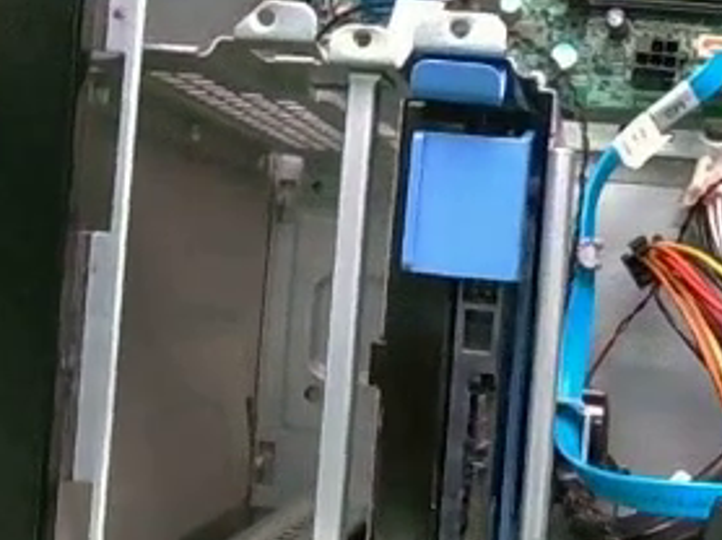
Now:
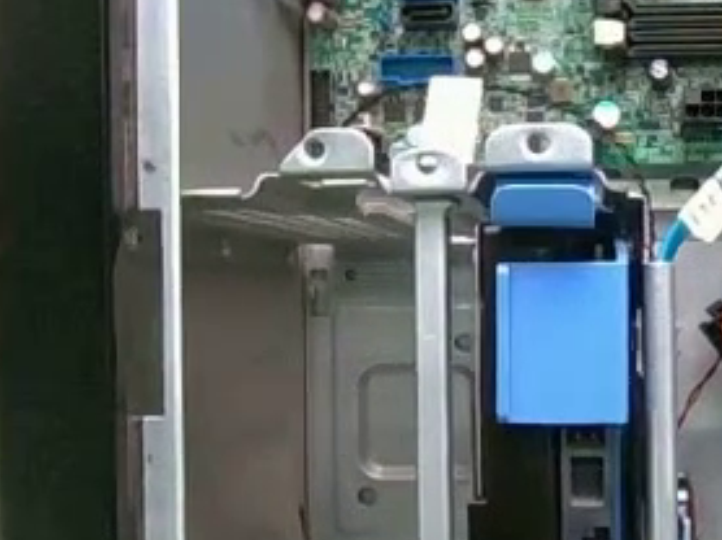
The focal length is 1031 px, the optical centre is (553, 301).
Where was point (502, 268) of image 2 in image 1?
[418, 135]
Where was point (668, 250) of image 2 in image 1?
[600, 174]
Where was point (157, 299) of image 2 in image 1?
[114, 132]
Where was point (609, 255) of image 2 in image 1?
[517, 135]
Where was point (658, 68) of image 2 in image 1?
[614, 17]
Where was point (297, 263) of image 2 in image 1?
[267, 170]
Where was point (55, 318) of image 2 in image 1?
[23, 135]
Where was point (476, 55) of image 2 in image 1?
out of view
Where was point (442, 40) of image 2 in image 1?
out of view
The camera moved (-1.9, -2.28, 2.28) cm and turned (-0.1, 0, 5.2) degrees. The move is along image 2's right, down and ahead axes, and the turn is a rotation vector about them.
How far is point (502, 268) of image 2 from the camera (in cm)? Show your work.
Match in image 1: (418, 135)
Lens distortion: small
With the camera's turn undone = (418, 135) rotated by (0.1, 0, -5.2) degrees = (403, 146)
Parallax in y = 146 − 268 = -122 px
Pixels from centre = 146 − 301 = -155 px
Depth = (focal length × move down − pixels from centre × move ahead) / parallax = (1031 × (-2.28) − (-155) × 2.28) / (-122) = (-2350.68 − (-353.4)) / (-122) = -1997.28 / (-122) = 16.4 cm
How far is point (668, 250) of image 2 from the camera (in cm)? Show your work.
Match in image 1: (600, 174)
Lens distortion: small
With the camera's turn undone = (600, 174) rotated by (0.1, 0, -5.2) degrees = (588, 168)
Parallax in y = 168 − 250 = -82 px
Pixels from centre = 168 − 301 = -133 px
Depth = (focal length × move down − pixels from centre × move ahead) / parallax = (1031 × (-2.28) − (-133) × 2.28) / (-82) = (-2350.68 − (-303.24)) / (-82) = -2047.44 / (-82) = 25.0 cm
